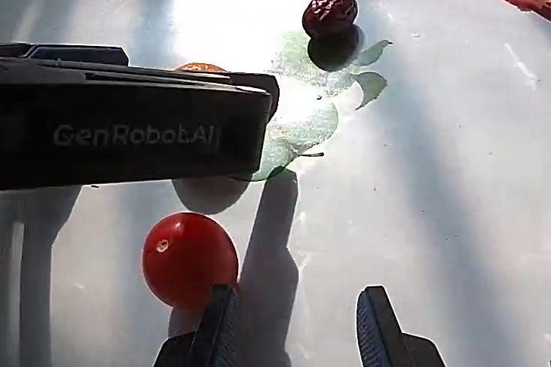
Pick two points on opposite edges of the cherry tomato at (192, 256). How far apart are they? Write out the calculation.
True size ≈ 2.8 cm
Opposite edges: (151, 290), (225, 231)
Size in pixels = √((225 - 151)² + (290 - 231)²) = 95 px
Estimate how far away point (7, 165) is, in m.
0.070
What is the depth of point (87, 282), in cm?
15.3
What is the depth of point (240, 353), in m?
0.136
